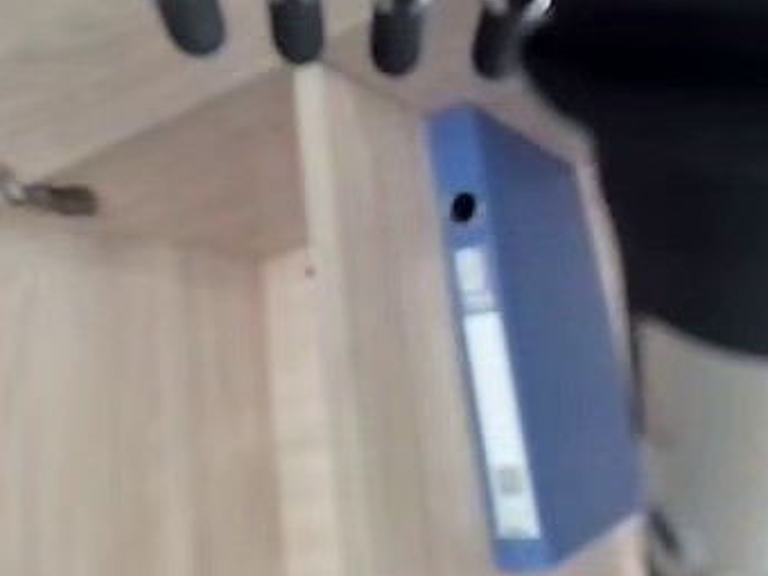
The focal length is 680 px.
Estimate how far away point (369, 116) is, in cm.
44.2
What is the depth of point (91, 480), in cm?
62.1
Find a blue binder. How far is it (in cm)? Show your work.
Location: (550, 407)
Endpoints: (506, 129), (572, 551)
Apparent size = sqrt((572 - 506)^2 + (551 - 129)^2) = 427 px
Physical size: about 29.2 cm
Distance = focal length * physical size / apparent size = 680 * 29.2 / 427 = 46.5 cm
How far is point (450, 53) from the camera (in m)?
0.395
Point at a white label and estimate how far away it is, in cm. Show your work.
Location: (500, 423)
Endpoints: (479, 312), (519, 537)
Apparent size = sqrt((519 - 479)^2 + (537 - 312)^2) = 229 px
Physical size: about 13.9 cm
Distance = focal length * physical size / apparent size = 680 * 13.9 / 229 = 41.3 cm
